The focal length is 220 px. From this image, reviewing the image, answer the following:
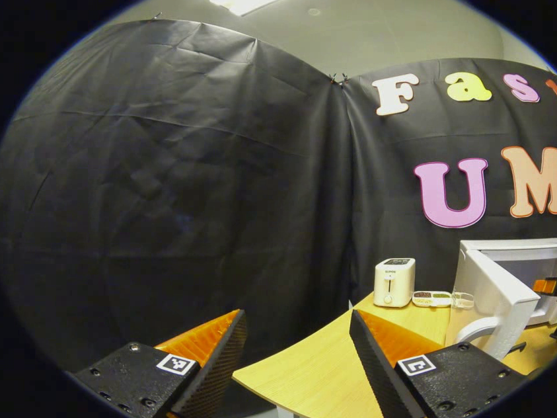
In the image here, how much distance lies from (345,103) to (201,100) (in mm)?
901

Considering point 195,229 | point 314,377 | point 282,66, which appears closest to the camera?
point 314,377

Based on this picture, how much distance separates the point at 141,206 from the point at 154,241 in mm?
89

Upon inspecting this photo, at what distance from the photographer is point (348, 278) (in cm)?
86.6

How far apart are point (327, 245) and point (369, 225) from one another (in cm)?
23.4

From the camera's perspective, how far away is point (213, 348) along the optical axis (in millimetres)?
81

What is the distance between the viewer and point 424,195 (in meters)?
0.69

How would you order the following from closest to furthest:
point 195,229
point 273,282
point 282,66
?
point 195,229 < point 273,282 < point 282,66

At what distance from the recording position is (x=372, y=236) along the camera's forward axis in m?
0.85

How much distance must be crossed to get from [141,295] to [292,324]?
0.48 meters

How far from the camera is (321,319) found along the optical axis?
71.4cm

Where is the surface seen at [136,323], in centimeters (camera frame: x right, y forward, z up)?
(-33.3, 33.0, -28.4)

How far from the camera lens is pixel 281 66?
2.431ft

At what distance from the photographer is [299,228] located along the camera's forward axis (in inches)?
26.90

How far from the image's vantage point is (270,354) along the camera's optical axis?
0.54m

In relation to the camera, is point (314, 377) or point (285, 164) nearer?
point (314, 377)

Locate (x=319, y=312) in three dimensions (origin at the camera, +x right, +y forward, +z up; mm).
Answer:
(151, 713, -452)

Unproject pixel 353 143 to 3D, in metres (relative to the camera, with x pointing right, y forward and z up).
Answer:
(0.372, 0.974, 0.379)

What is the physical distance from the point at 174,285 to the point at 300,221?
44.3 centimetres

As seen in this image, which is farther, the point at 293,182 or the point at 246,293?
the point at 293,182

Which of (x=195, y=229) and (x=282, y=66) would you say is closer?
(x=195, y=229)

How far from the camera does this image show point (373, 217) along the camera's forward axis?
2.804 ft

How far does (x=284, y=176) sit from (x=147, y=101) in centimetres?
49.2
